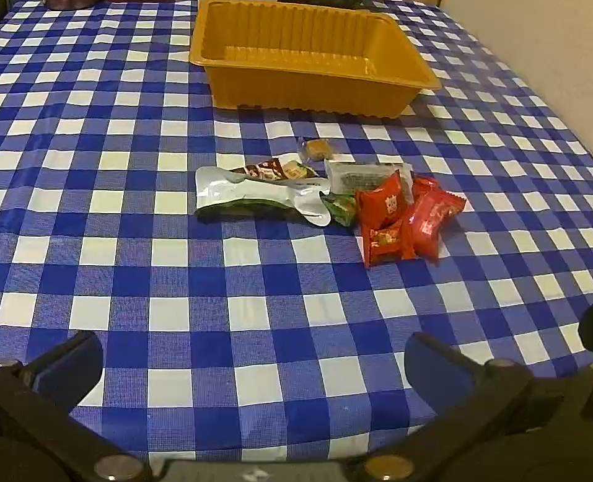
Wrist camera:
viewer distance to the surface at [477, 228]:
42.3 centimeters.
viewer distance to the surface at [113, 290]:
31.0 centimeters.
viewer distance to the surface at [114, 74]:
50.8 centimeters.
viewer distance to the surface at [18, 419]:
6.6 centimeters.
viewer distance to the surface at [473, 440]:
7.0 centimeters.
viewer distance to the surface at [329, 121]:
50.5 centimeters.
